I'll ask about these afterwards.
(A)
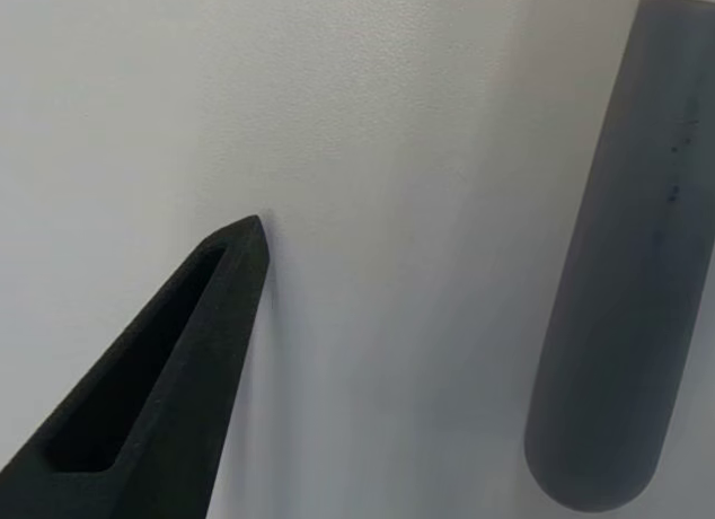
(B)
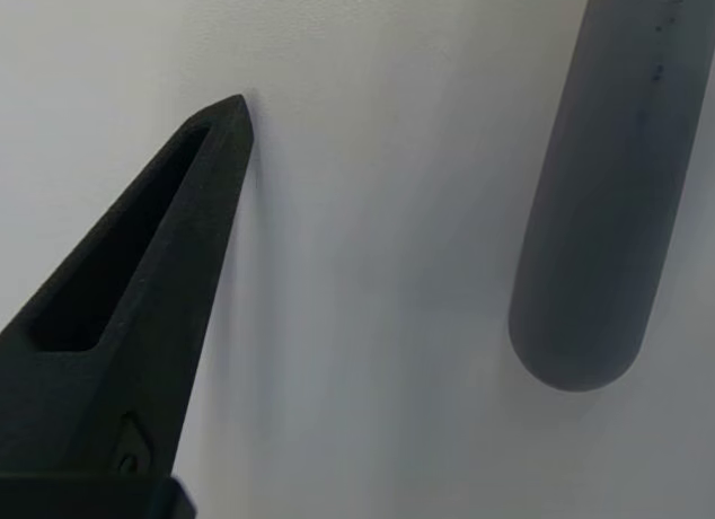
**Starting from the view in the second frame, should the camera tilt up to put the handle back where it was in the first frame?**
yes

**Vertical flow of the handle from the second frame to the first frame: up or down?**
down

